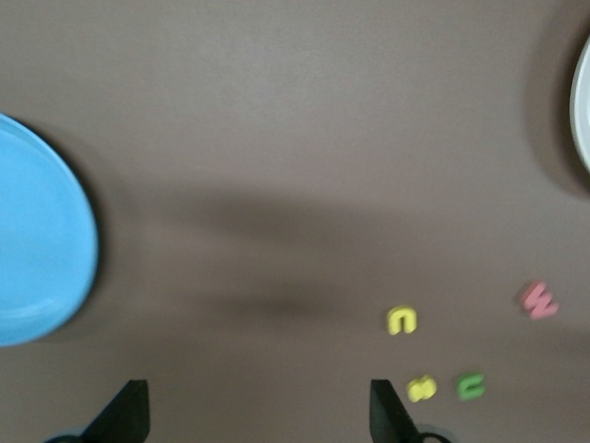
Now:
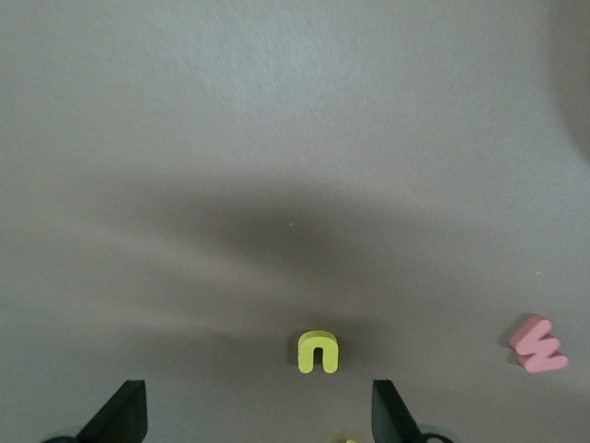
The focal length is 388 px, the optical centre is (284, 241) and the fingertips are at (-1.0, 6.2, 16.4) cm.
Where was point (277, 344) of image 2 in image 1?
[371, 317]
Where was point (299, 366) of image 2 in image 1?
[389, 331]
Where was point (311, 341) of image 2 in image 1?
[396, 314]
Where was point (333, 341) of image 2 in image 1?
[410, 312]
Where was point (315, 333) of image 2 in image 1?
[398, 308]
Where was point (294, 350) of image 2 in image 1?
[384, 321]
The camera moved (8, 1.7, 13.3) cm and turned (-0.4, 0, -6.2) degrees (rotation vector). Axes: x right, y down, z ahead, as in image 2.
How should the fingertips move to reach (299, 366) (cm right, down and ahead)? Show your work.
Match in image 1: (389, 331)
Lens distortion: small
With the camera's turn undone = (389, 331) rotated by (0.4, 0, 6.2) degrees = (379, 339)
Parallax in x = 379 - 299 = 80 px
Pixels from centre = 379 - 284 = 95 px
Depth = (focal length * move right - pixels from centre * move ahead) / parallax = (388 * 8 - 95 * 13.3) / 80 = (3104 - 1263.5) / 80 = 1840.5 / 80 = 23.0 cm
Right of the camera = (x - centre x) * depth / focal length = (299 - 284) * 23.0 / 388 = 0.9 cm
Down from the camera = (y - centre y) * depth / focal length = (366 - 241) * 23.0 / 388 = 7.4 cm
Offset = (right, down, depth) - fingertips = (0.9, 7.4, 23.0) - (-1.0, 6.2, 16.4) = (1.9, 1.2, 6.6) cm
Would the fingertips close on that exact spot? no
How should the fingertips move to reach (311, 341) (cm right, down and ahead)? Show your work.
Match in image 1: (396, 314)
Lens distortion: small
With the camera's turn undone = (396, 314) rotated by (0.4, 0, 6.2) degrees = (387, 323)
Parallax in x = 387 - 311 = 76 px
Pixels from centre = 387 - 284 = 103 px
Depth = (focal length * move right - pixels from centre * move ahead) / parallax = (388 * 8 - 103 * 13.3) / 76 = (3104 - 1369.9) / 76 = 1734.1 / 76 = 22.8 cm
Right of the camera = (x - centre x) * depth / focal length = (311 - 284) * 22.8 / 388 = 1.6 cm
Down from the camera = (y - centre y) * depth / focal length = (341 - 241) * 22.8 / 388 = 5.9 cm
Offset = (right, down, depth) - fingertips = (1.6, 5.9, 22.8) - (-1.0, 6.2, 16.4) = (2.6, -0.3, 6.4) cm
Would the fingertips close on that exact spot? no
